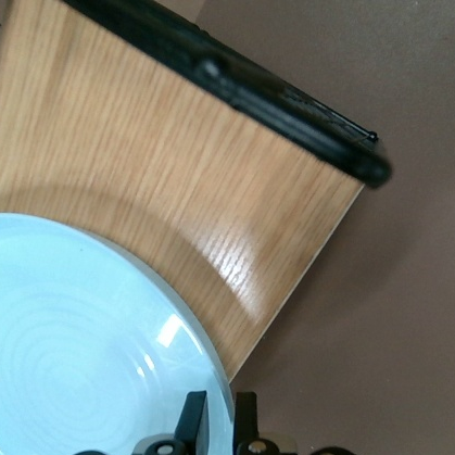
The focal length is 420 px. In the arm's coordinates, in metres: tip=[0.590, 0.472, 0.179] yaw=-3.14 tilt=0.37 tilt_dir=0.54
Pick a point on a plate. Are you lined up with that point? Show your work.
Plate: pixel (48, 348)
Spot straight below the gripper: (220, 415)
Gap right in the picture ≈ -0.091 m
Gap up in the picture ≈ 0.009 m
Picture right, in the arm's axes = (cos(yaw), sin(yaw)) = (cos(-3.14), sin(-3.14)) = (-1.000, -0.002)
Picture up, in the arm's axes = (-sin(yaw), cos(yaw)) = (0.002, -1.000)
Move = gap right * picture right + gap up * picture up = -0.091 * (-1.000, -0.002) + 0.009 * (0.002, -1.000) = (0.091, -0.009) m
New position = tip + move = (0.590, 0.472) + (0.091, -0.009) = (0.681, 0.463) m
Distance to move = sqrt(0.091^2 + (-0.009)^2) = 0.091 m
Lined up (within 0.02 m)? 0.091 >= 0.02, so no
